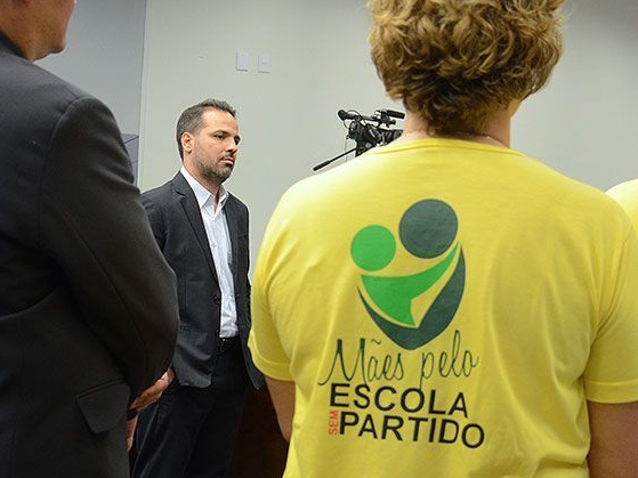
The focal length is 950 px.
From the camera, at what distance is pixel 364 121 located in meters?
4.86

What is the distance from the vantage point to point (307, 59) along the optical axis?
6.54 m

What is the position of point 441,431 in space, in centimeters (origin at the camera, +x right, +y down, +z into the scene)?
(13, 20, 101)

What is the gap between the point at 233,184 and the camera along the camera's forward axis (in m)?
6.28

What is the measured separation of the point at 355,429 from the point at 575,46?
682 cm

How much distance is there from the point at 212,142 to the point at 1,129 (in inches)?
103

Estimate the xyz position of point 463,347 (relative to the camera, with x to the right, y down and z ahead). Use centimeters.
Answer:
(15, 12, 101)

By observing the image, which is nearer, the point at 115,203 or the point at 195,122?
the point at 115,203

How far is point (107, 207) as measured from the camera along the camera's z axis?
1272 mm

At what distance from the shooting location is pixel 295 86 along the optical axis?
6.50 meters

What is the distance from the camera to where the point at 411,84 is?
3.55 feet

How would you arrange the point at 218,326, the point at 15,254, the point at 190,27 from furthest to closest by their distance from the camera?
1. the point at 190,27
2. the point at 218,326
3. the point at 15,254

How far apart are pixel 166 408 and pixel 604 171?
5.05m

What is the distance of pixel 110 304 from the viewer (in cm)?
129

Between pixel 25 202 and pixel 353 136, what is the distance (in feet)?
12.1

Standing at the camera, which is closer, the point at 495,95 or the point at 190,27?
the point at 495,95

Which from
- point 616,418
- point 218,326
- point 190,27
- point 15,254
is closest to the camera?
point 616,418

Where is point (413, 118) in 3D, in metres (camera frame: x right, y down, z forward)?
(0.11, -0.14, 1.11)

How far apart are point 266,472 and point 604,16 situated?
5.18 metres

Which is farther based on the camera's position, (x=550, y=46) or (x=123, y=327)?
(x=123, y=327)

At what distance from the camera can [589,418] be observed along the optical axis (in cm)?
105

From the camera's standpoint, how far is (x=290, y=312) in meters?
1.08

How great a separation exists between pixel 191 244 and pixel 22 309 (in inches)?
89.8
